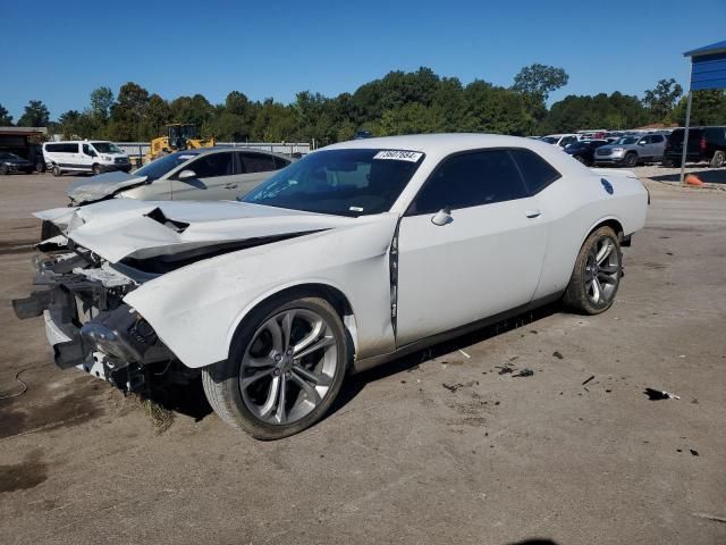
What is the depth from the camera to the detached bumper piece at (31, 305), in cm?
355.5
